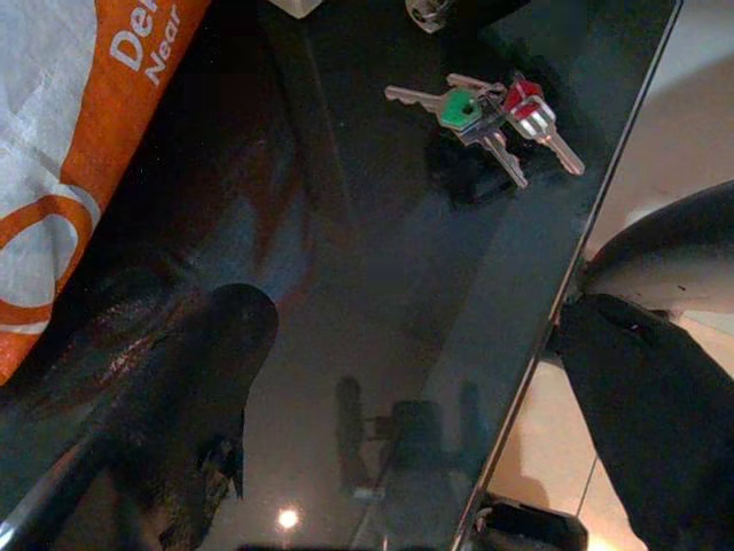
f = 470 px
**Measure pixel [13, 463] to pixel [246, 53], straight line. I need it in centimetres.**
roughly 24.0 centimetres

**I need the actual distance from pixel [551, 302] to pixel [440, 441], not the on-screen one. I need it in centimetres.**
roughly 8.4 centimetres

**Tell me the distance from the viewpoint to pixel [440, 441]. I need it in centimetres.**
roughly 21.0 centimetres

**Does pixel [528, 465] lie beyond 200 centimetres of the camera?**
no

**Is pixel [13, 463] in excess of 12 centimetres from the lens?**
yes

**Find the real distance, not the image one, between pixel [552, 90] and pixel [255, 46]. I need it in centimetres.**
roughly 16.8 centimetres

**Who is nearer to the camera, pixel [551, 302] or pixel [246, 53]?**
pixel [551, 302]

